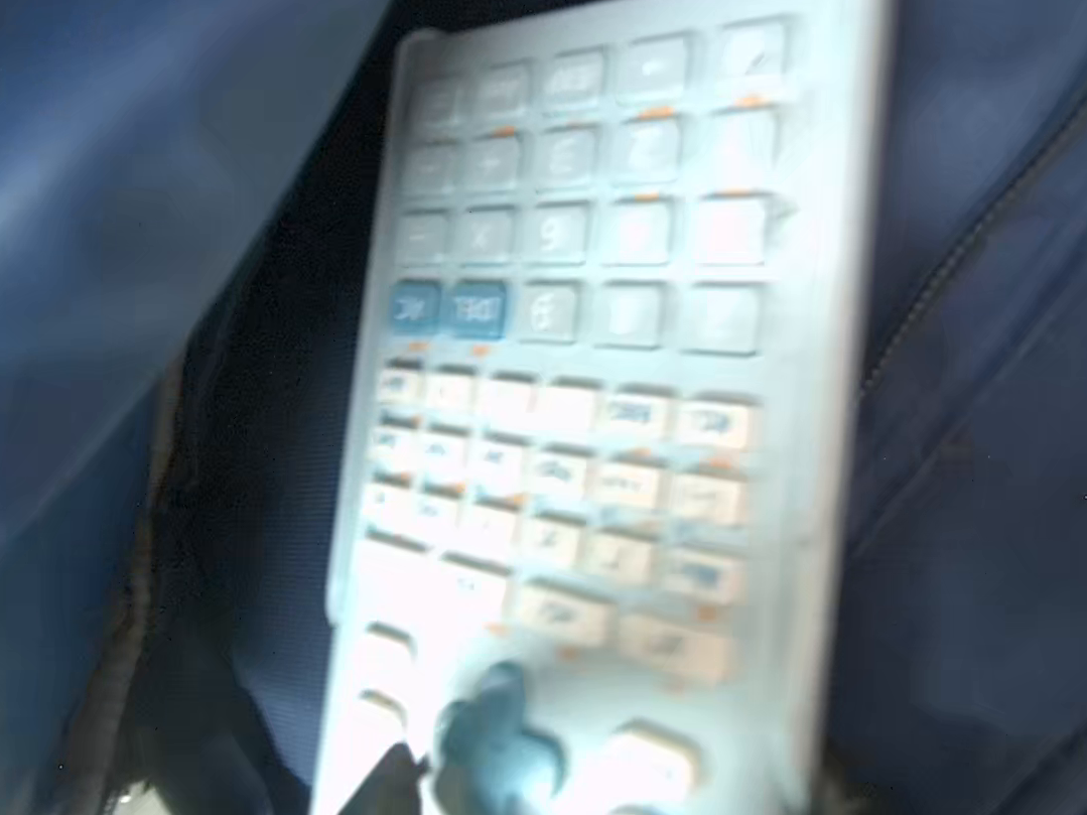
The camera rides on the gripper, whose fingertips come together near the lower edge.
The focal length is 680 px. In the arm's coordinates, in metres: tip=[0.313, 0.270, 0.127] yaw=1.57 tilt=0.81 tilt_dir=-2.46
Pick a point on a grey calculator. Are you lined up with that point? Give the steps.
Grey calculator: at (586, 557)
Going straight down, the gripper lands at: (597, 776)
Offset right in the image ≈ 0.000 m
Offset up in the image ≈ 0.028 m
Image right, in the arm's axes = (cos(yaw), sin(yaw)) = (cos(1.57), sin(1.57)) = (0.001, 1.000)
Image up, in the arm's axes = (-sin(yaw), cos(yaw)) = (-1.000, 0.001)
Move = offset right × image right + offset up × image up = 0.000 × (0.001, 1.000) + 0.028 × (-1.000, 0.001) = (-0.028, 0.000) m
New position = tip + move = (0.313, 0.270) + (-0.028, 0.000) = (0.285, 0.270) m
Distance to move = √((-0.028)² + 0.000²) = 0.028 m
Lined up (within 0.02 m)? 0.028 ≥ 0.02, so no
